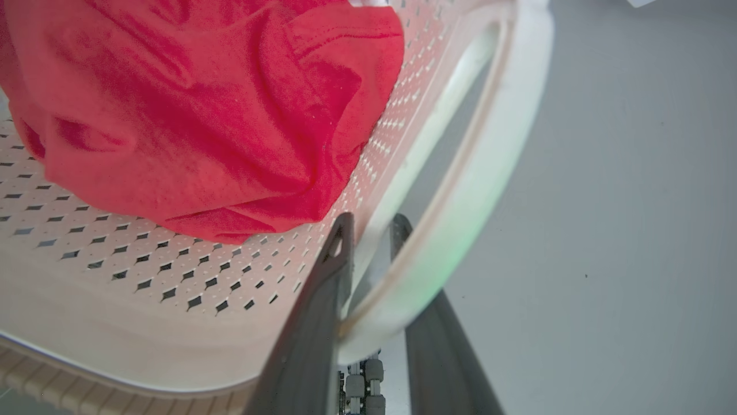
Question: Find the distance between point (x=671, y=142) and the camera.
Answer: Seen from the camera, point (x=671, y=142) lies at a depth of 39.3 cm.

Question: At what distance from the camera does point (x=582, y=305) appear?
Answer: The z-distance from the camera to point (x=582, y=305) is 40.6 cm.

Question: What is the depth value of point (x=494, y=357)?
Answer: Point (x=494, y=357) sits 40.3 cm from the camera.

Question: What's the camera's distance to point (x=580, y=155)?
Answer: The range from the camera to point (x=580, y=155) is 38.7 cm.

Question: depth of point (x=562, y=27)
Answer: From the lens, point (x=562, y=27) is about 37.3 cm away.

